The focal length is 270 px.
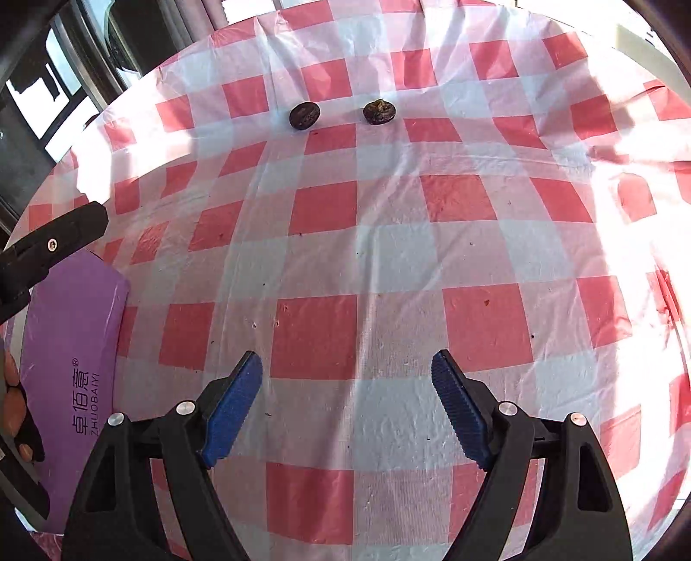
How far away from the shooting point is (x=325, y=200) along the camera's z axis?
22.0cm

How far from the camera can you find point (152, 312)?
0.206m

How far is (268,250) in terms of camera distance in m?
0.207

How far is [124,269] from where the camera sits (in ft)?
0.818

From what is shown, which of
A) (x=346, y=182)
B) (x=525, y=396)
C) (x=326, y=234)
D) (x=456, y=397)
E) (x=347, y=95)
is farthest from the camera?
(x=347, y=95)

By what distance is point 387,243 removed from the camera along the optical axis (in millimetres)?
189

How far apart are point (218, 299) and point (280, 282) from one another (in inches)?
2.18

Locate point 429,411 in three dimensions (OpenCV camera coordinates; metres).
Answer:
(0.047, 0.070, 0.135)

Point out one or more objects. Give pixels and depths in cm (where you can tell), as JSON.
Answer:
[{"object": "purple box", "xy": [69, 371]}, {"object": "red-and-white checked plastic cloth", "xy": [388, 259], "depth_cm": 18.3}]

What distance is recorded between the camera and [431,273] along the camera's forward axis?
17.3 cm

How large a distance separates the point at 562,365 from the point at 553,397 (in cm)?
2.2

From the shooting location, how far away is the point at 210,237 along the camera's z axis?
0.231m

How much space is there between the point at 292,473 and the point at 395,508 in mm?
65

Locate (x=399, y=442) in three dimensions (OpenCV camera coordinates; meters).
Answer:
(0.030, 0.087, 0.130)

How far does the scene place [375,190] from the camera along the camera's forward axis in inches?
8.48

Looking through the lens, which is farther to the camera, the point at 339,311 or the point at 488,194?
the point at 488,194

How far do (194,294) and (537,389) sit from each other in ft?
0.879

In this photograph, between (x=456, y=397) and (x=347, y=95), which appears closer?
(x=456, y=397)
